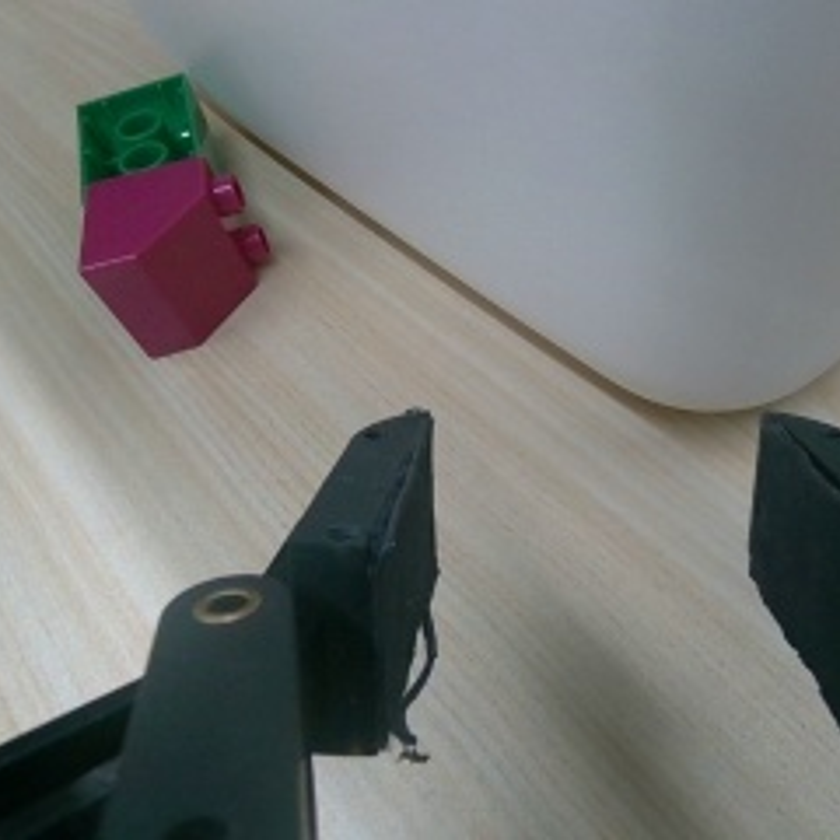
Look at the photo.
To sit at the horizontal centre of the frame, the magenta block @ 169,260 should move right.
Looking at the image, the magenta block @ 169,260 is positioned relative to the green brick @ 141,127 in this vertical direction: down.
